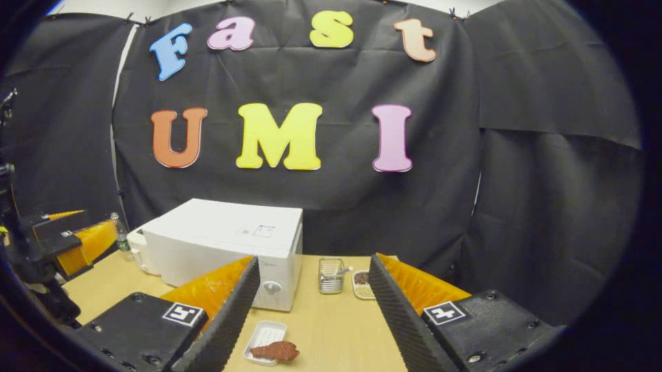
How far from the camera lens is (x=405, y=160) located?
85.5 centimetres

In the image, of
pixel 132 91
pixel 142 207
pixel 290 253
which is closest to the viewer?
pixel 290 253

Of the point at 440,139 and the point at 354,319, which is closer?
the point at 354,319

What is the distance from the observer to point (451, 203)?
2.895 feet

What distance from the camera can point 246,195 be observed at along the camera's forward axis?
0.901 meters

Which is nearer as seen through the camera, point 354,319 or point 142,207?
point 354,319

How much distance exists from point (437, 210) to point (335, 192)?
1.540 ft

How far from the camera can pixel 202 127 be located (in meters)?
0.812

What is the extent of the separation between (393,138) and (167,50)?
118.6 cm

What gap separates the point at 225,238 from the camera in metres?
0.473

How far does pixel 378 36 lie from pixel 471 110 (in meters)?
0.555

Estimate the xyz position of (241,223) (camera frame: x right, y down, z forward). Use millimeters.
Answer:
(-245, 121, 561)

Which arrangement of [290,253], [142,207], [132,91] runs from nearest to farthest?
1. [290,253]
2. [132,91]
3. [142,207]

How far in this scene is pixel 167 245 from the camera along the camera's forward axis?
0.429 metres

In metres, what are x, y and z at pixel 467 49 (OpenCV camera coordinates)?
(0.685, -0.713, 0.690)

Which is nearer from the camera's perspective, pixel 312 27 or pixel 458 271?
pixel 312 27

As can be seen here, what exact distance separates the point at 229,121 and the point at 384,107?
65.2 centimetres

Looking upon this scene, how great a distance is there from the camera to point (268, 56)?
0.762 m

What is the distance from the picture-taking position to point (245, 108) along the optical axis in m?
0.826

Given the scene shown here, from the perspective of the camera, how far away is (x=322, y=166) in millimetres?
883

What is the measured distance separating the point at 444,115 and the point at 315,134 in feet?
1.856

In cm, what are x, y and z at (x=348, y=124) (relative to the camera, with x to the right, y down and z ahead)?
(7.4, -27.8, 84.6)

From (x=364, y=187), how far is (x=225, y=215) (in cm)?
54.1
